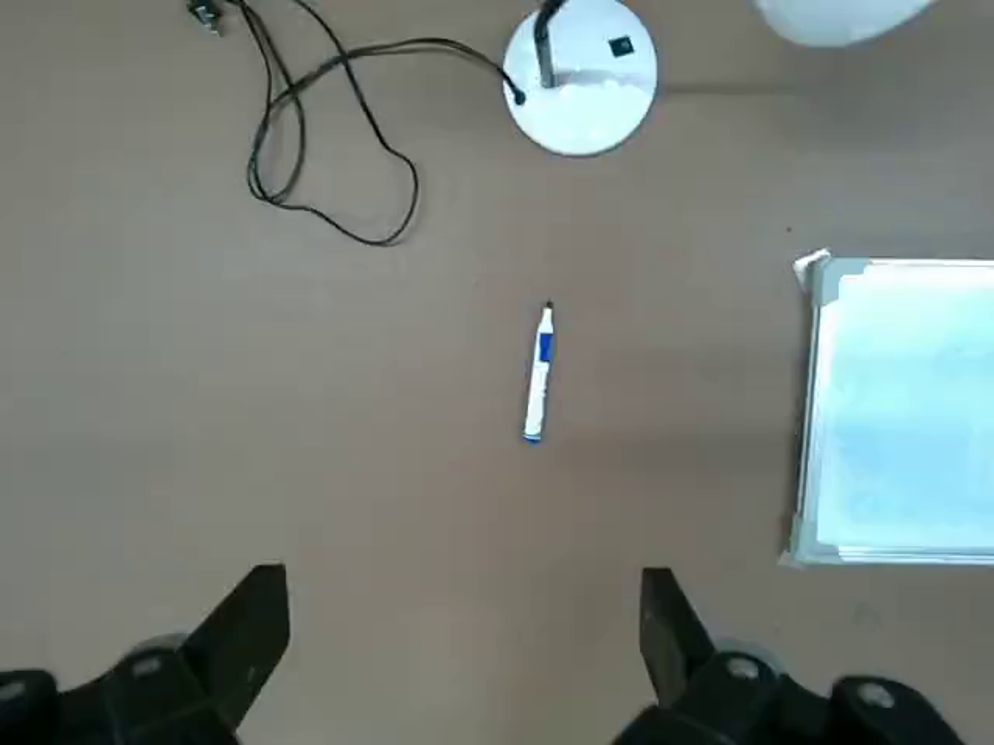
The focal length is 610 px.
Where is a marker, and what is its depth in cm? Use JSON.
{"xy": [539, 376], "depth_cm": 58.4}
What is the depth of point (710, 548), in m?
0.60
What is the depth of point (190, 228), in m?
0.59
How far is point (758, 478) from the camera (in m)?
0.60
